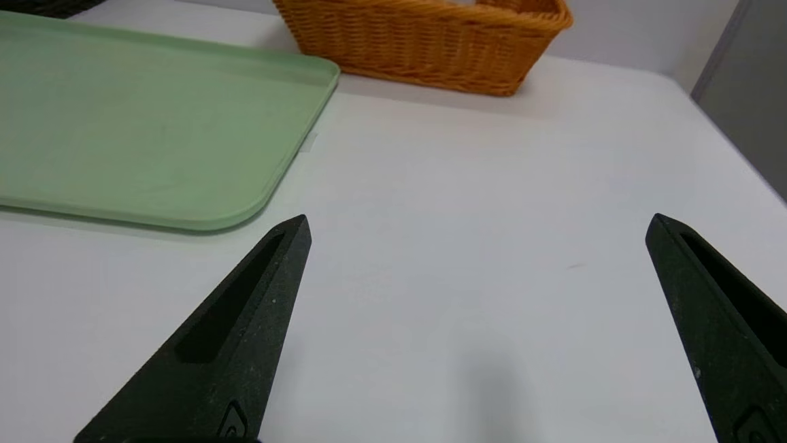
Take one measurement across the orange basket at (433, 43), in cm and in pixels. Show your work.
Actual size ~ 23.9 cm
Edges: (300, 47), (545, 47)
Size in the image = 545 - 300 = 245 px
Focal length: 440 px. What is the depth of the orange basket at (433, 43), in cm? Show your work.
Distance = focal length * actual size / size in the image = 440 * 23.9 / 245 = 42.9 cm
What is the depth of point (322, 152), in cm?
33.6
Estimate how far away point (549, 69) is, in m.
0.543
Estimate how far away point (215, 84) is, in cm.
39.3
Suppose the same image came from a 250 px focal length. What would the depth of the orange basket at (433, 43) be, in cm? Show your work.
Distance = focal length * actual size / size in the image = 250 * 23.9 / 245 = 24.4 cm
